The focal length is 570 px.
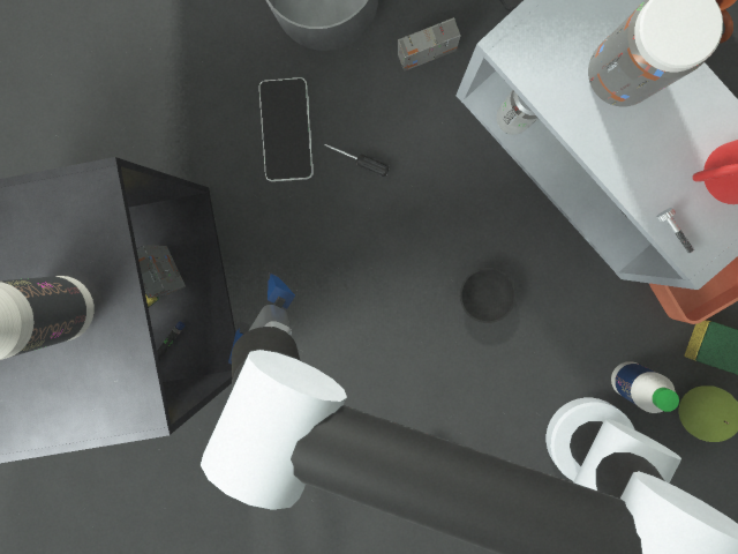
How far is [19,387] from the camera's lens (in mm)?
617

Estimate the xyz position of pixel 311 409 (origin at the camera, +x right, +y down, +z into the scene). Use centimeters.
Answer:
(-4.9, 11.3, 48.7)

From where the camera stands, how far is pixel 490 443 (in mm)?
905

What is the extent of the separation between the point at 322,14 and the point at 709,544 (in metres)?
0.822

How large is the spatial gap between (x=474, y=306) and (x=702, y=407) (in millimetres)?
355

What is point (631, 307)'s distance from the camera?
2.903 ft

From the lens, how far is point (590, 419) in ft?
2.826

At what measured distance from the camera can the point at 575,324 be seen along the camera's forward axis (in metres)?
0.890

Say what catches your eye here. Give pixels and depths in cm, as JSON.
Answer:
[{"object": "jar", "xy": [654, 49], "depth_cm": 51.7}, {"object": "box", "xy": [428, 44], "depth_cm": 81.4}, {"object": "bolt", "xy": [675, 227], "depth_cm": 64.4}]

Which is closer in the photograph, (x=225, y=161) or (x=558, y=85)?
(x=558, y=85)

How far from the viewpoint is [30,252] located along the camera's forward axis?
60.9 cm

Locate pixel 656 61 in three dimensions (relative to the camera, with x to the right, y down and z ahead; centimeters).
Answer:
(26.3, -19.6, 52.0)

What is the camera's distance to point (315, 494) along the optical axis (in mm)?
922

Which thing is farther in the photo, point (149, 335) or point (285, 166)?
point (285, 166)

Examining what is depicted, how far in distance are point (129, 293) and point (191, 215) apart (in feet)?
1.030

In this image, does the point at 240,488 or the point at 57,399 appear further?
the point at 57,399

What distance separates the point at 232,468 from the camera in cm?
48.8

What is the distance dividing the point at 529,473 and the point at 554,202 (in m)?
0.502
